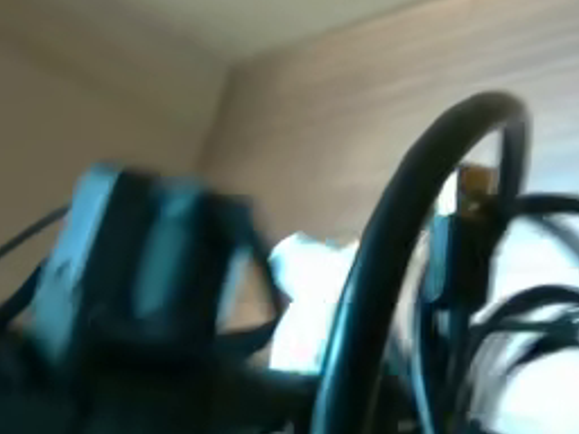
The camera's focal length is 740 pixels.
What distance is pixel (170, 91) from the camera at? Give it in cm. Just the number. 99.9
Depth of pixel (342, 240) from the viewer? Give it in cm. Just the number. 73.0
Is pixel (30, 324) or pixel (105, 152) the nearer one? pixel (30, 324)
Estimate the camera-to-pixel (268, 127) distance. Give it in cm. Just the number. 92.5
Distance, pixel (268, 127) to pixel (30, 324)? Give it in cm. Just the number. 65.9
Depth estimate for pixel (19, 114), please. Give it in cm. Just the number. 89.2
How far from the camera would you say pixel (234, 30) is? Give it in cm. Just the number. 94.5
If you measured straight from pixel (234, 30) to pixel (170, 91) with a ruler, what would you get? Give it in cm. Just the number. 12.6
